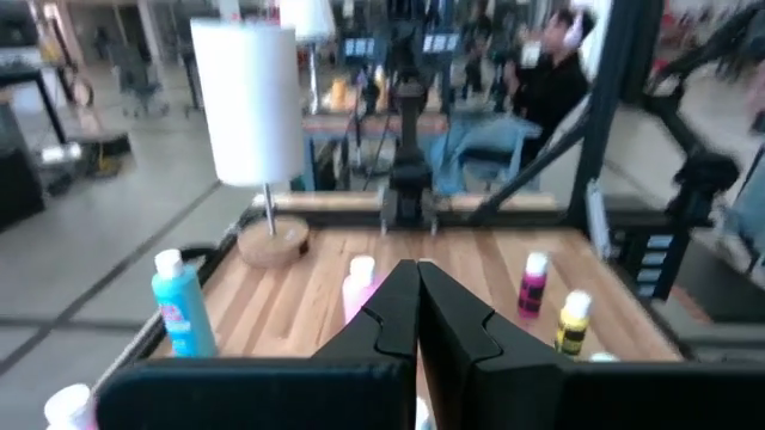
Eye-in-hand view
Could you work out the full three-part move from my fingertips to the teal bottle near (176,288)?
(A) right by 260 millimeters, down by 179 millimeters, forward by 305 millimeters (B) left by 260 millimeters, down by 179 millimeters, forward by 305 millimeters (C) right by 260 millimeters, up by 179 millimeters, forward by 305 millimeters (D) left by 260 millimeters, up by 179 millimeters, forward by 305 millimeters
B
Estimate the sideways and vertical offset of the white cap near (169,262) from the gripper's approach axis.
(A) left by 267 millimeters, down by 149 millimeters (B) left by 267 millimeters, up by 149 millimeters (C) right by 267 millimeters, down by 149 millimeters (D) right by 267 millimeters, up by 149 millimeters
A
